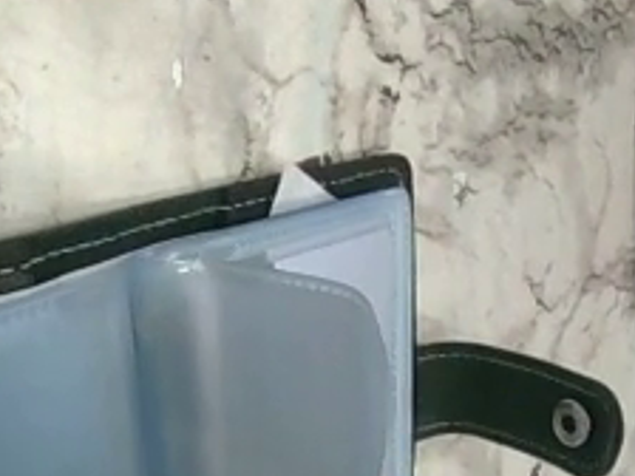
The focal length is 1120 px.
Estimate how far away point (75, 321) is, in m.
0.139
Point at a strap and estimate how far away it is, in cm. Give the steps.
Location: (528, 403)
Edge pixels: (509, 446), (529, 358)
Size in the image = √((529 - 509)² + (446 - 358)²) = 90 px
True size ≈ 2.0 cm
Distance = focal length · true size / size in the image = 1120 · 2.0 / 90 = 24.9 cm
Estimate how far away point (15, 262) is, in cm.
13.2
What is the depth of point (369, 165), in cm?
20.5
